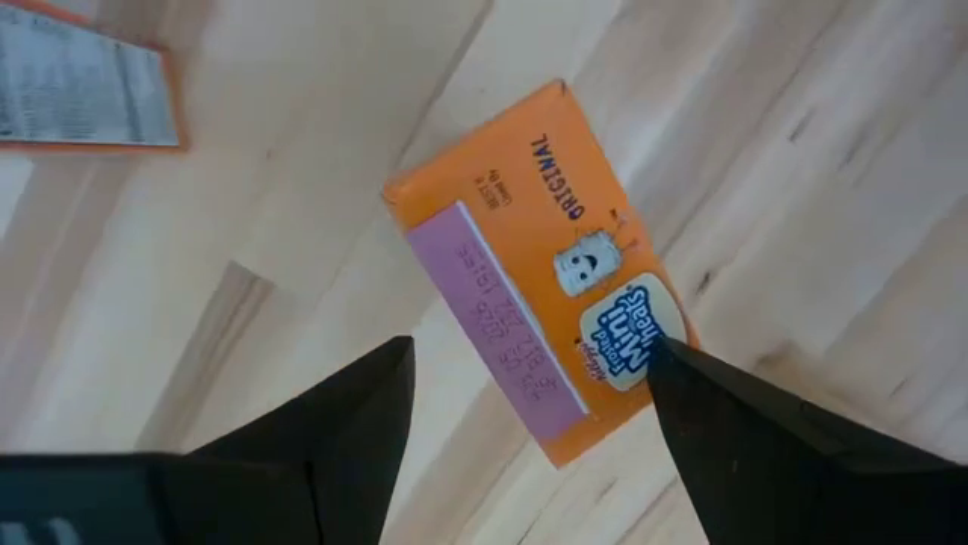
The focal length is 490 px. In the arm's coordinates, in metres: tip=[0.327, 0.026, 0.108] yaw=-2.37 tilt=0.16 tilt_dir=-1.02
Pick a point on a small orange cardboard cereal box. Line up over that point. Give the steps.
Small orange cardboard cereal box: pixel (533, 288)
Where the gripper would land: (537, 357)
Error right in the picture ≈ -0.002 m
Error up in the picture ≈ 0.017 m
Picture right, in the arm's axes = (cos(yaw), sin(yaw)) = (cos(-2.37), sin(-2.37)) = (-0.717, -0.697)
Picture up, in the arm's axes = (-sin(yaw), cos(yaw)) = (0.697, -0.717)
Move = error right · picture right + error up · picture up = -0.002 · (-0.717, -0.697) + 0.017 · (0.697, -0.717) = (0.013, -0.011) m
New position = tip + move = (0.327, 0.026) + (0.013, -0.011) = (0.340, 0.015) m
Length of the move = √(0.013² + (-0.011)²) = 0.017 m
Lined up before the move (within 0.02 m)? 0.017 < 0.02, so yes
